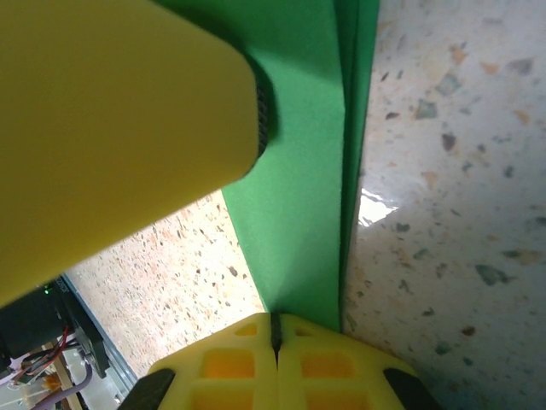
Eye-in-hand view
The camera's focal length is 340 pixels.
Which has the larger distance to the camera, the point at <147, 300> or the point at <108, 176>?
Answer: the point at <147, 300>
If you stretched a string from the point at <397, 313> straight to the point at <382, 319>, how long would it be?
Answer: approximately 0.2in
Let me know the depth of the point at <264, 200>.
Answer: approximately 3.0in
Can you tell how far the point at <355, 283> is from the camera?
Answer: approximately 2.8in
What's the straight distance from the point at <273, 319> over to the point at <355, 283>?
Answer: approximately 1.0in
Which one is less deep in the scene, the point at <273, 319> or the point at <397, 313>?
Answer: the point at <397, 313>
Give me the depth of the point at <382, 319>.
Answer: approximately 2.7in
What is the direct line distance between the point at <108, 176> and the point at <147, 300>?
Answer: approximately 6.6in
